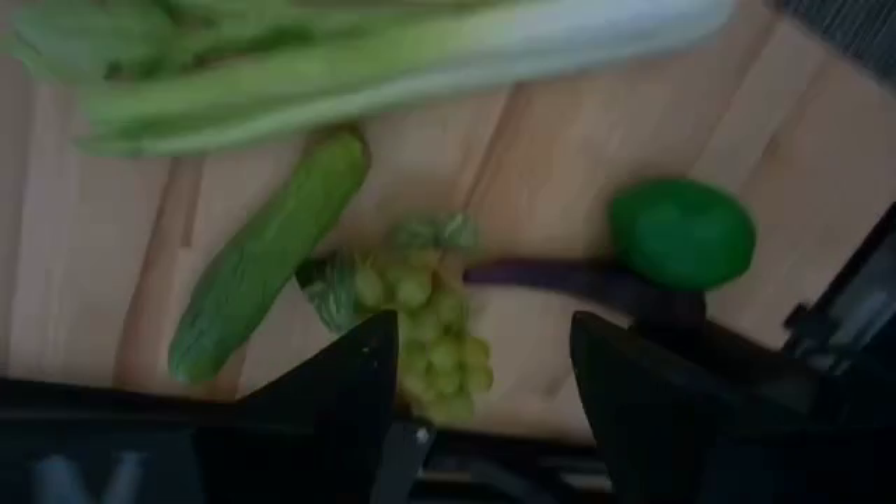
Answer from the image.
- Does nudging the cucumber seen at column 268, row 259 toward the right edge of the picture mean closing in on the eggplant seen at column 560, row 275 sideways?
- Yes
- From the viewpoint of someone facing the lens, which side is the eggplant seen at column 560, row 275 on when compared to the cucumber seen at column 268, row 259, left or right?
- Left
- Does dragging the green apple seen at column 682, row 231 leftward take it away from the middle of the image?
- No
